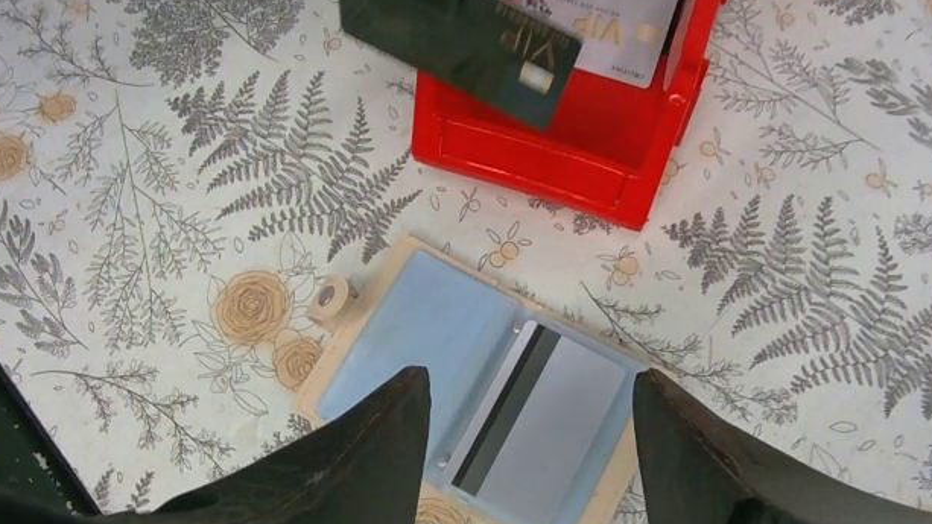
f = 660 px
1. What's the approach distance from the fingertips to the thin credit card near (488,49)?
12.3 cm
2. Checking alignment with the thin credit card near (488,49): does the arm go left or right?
Left
